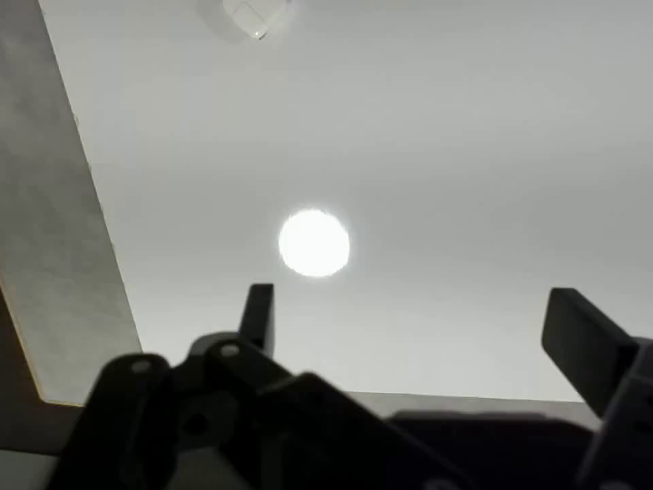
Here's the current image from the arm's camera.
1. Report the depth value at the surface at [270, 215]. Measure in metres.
0.547 m
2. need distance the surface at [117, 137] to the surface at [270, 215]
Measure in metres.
0.177 m
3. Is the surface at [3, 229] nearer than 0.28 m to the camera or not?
No
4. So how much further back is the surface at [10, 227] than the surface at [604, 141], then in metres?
0.118 m
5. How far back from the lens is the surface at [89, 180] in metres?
0.548 m
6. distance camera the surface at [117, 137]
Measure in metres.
0.518 m
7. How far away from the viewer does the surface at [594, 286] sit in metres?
0.555 m
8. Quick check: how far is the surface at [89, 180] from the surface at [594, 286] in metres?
0.570 m
